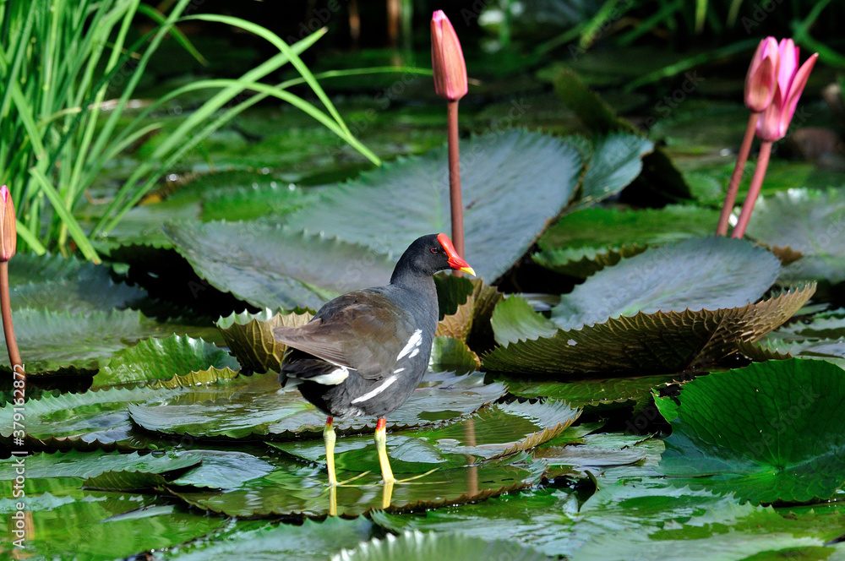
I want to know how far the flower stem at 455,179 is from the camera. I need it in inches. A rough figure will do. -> Depth: 63 inches.
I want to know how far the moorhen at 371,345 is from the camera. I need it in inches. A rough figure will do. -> Depth: 52 inches.
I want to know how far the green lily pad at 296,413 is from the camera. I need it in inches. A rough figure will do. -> Depth: 55 inches.
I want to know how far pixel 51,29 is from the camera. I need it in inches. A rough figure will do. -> Depth: 69 inches.
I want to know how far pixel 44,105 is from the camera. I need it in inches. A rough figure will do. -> Depth: 70 inches.
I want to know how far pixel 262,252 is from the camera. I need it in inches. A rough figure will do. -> Depth: 66 inches.
